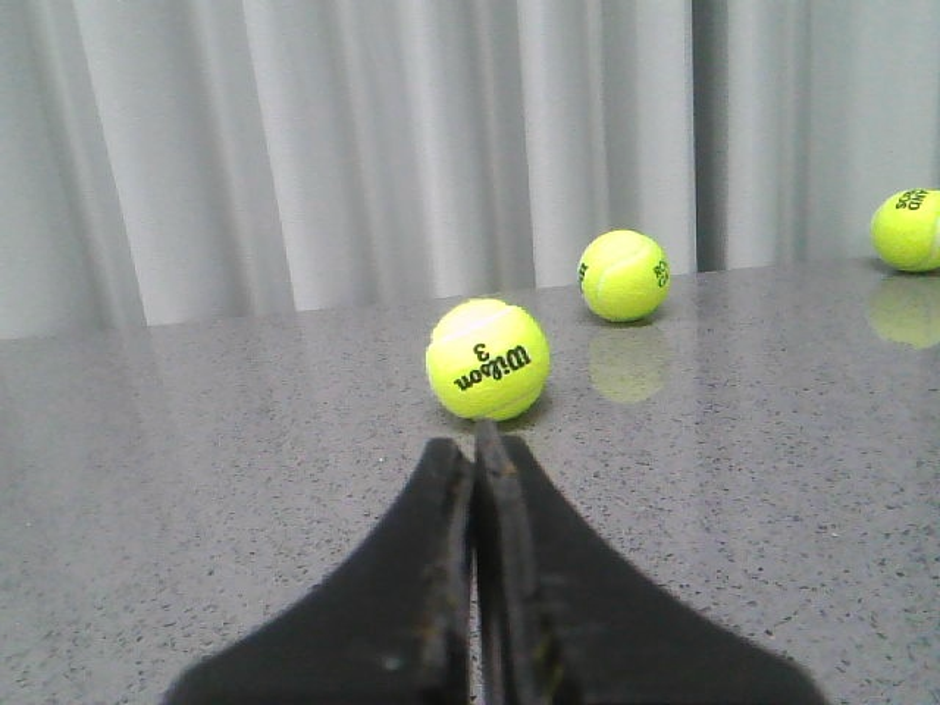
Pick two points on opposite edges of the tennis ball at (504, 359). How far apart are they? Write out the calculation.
Actual span ≈ 6.6 cm
Edges: (426, 359), (548, 359)
Span in the image = 548 - 426 = 122 px
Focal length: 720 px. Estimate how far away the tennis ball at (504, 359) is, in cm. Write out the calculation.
Distance = focal length · actual span / span in the image = 720 · 6.6 / 122 = 39.0 cm
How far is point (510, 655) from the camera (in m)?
0.080
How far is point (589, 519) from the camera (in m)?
0.300
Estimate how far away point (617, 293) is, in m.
0.518
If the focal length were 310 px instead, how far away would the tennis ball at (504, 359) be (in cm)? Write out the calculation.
Distance = focal length · actual span / span in the image = 310 · 6.6 / 122 = 16.8 cm
